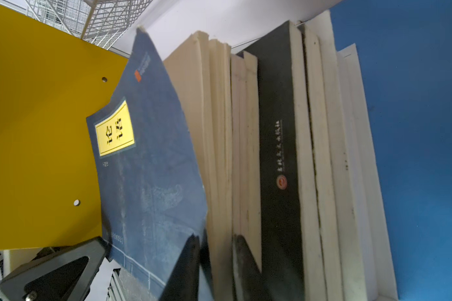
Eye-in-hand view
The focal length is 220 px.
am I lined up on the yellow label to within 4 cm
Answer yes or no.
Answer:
no
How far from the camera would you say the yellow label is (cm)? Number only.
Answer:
16.9
